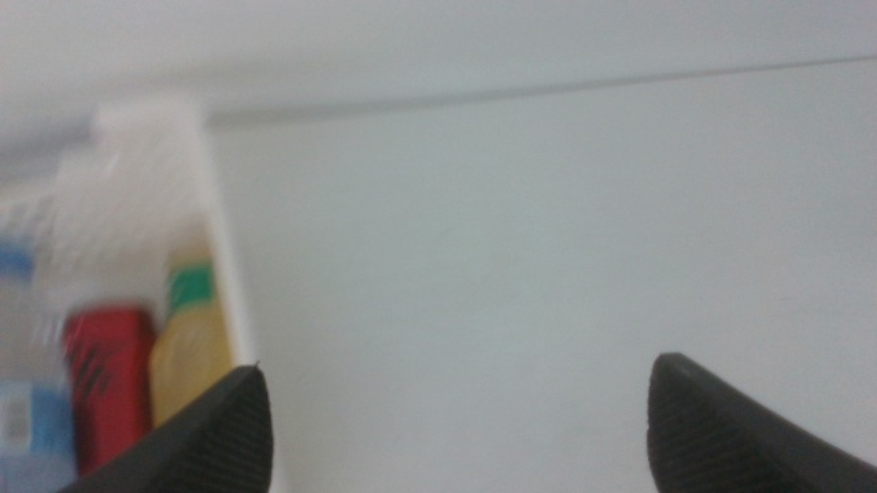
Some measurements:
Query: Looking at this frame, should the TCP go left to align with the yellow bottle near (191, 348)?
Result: yes
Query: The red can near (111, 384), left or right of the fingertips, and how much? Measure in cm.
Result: left: 20.0 centimeters
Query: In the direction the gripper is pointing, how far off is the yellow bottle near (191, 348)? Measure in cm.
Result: approx. 24.1 centimeters
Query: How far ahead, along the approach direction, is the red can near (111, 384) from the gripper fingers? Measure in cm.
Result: approx. 22.0 centimeters
